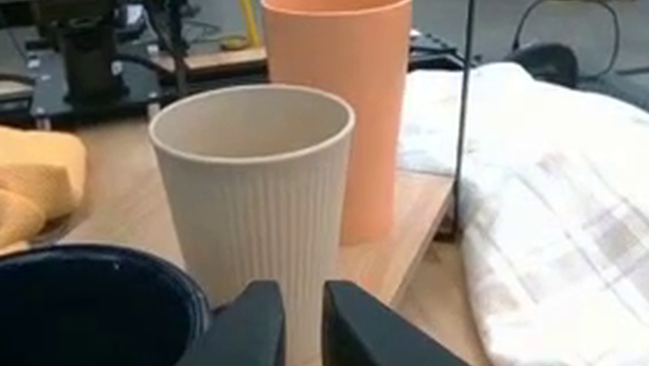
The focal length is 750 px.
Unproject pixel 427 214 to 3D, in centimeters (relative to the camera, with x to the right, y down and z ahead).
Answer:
(6.1, 1.9, 46.5)

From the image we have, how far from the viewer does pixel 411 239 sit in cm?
43.9

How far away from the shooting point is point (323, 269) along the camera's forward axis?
312 mm

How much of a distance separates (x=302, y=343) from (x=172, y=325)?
10.4cm

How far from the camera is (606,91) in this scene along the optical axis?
118.3 centimetres

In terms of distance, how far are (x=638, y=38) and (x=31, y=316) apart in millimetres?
3696

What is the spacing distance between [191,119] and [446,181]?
223mm

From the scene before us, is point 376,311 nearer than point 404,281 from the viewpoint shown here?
Yes

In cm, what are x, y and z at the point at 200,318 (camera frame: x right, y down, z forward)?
(-3.6, 3.9, 21.1)

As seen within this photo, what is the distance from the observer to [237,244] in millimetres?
284

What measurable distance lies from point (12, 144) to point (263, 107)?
13.00 inches

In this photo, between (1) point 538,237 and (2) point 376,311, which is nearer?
(2) point 376,311

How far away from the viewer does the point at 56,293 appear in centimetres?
24.6

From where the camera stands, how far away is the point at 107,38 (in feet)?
2.329

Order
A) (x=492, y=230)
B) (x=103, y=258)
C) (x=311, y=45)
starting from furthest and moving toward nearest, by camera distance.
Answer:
(x=492, y=230) → (x=311, y=45) → (x=103, y=258)

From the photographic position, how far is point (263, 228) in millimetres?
281

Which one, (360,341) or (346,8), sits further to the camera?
(346,8)

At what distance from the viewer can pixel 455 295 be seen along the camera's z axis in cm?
44.5

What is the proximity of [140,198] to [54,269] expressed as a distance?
8.68 inches

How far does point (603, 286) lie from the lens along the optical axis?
0.409m

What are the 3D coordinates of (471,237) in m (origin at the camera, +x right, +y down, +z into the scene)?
(0.085, 0.032, 0.454)

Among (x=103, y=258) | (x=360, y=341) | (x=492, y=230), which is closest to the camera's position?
(x=360, y=341)

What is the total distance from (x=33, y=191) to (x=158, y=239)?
0.358ft
